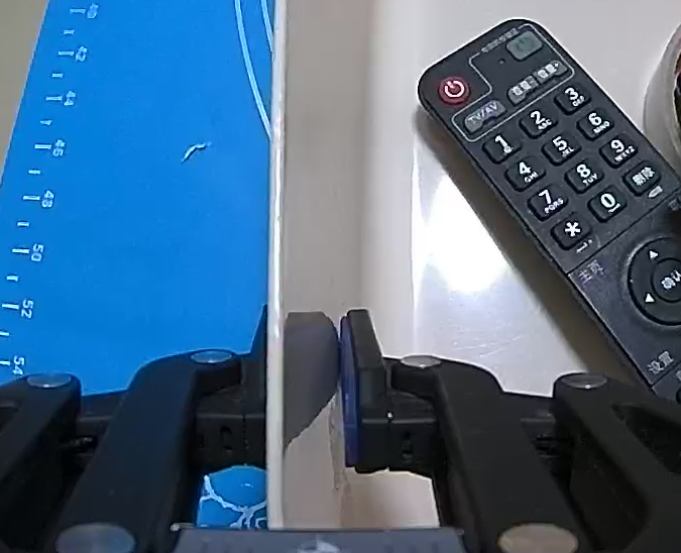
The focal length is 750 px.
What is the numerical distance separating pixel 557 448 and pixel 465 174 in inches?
5.76

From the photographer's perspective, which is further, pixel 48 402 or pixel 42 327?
pixel 42 327

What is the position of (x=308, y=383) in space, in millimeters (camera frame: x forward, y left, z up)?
(115, 5, -17)

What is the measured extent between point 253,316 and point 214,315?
12mm

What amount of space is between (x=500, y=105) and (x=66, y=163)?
0.487ft

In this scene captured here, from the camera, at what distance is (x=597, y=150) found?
0.682 feet

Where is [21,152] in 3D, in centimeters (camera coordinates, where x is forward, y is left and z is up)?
(25.1, 11.5, 4.2)

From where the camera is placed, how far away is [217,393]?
101 millimetres

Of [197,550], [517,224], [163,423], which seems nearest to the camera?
[197,550]

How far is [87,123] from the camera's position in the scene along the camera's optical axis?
25.1 centimetres

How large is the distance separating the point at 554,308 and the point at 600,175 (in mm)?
41

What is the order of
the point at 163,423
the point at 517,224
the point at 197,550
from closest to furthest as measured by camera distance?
the point at 197,550 < the point at 163,423 < the point at 517,224

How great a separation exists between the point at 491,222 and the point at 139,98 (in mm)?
129

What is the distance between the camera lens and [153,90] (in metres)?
0.253

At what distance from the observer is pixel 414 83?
239 millimetres

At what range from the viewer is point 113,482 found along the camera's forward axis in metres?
0.073

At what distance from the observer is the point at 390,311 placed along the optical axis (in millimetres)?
217

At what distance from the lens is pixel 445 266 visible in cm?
22.2

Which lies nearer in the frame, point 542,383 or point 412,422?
point 412,422

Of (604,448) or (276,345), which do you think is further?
(276,345)

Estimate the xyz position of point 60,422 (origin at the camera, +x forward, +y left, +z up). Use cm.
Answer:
(8.5, 3.3, -1.9)

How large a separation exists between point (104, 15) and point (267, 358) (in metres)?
0.211

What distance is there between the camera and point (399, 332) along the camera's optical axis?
21.7 centimetres
